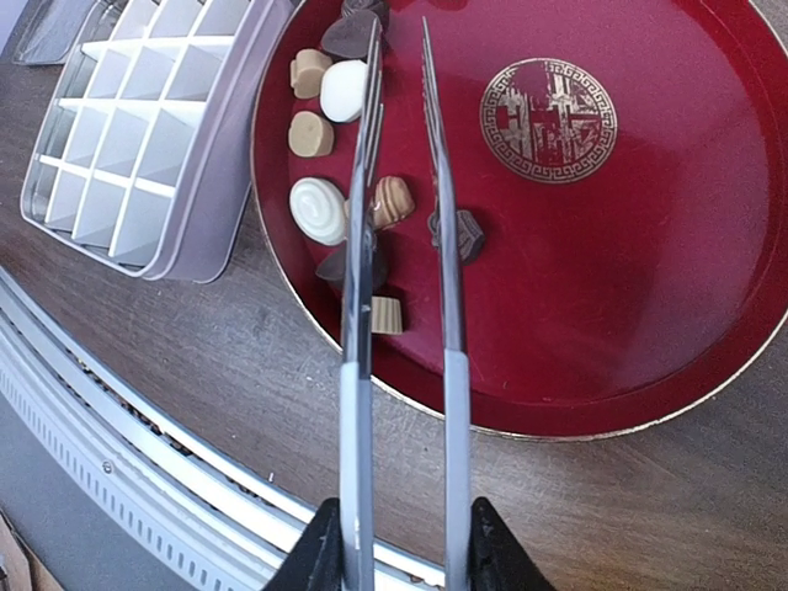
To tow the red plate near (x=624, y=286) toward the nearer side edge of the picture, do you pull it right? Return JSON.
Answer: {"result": "yes"}
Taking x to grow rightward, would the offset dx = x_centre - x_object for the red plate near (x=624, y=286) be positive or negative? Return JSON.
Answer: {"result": "negative"}
